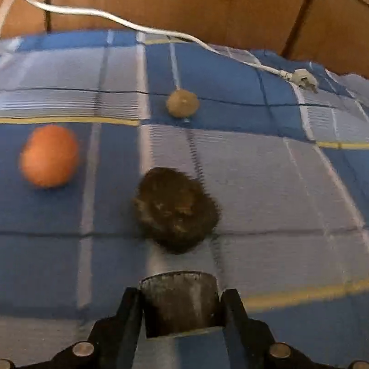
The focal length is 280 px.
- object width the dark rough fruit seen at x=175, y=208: 1.9 inches
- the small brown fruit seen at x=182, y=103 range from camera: 8.8 inches
